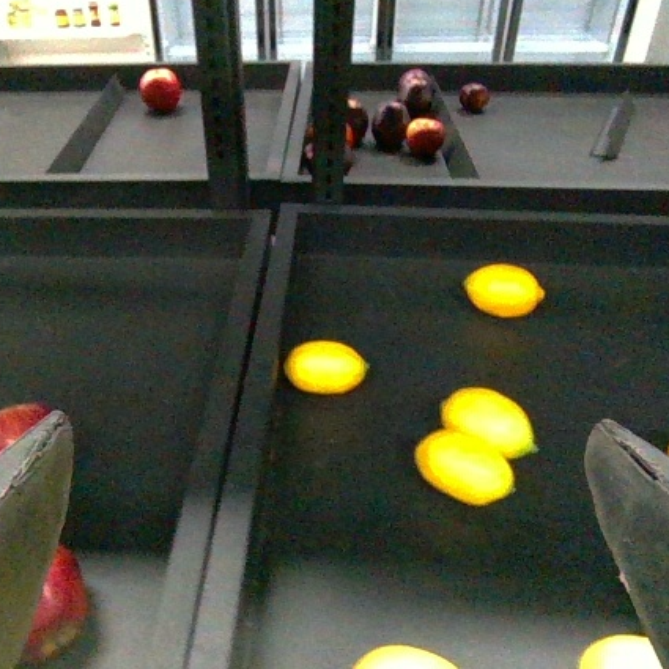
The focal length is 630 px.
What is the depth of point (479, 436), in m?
0.58
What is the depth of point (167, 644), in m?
0.38
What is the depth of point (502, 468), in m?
0.55
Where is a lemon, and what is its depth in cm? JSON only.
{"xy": [502, 290], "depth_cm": 78.3}
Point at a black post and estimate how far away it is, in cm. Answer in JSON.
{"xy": [219, 126], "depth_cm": 82.8}
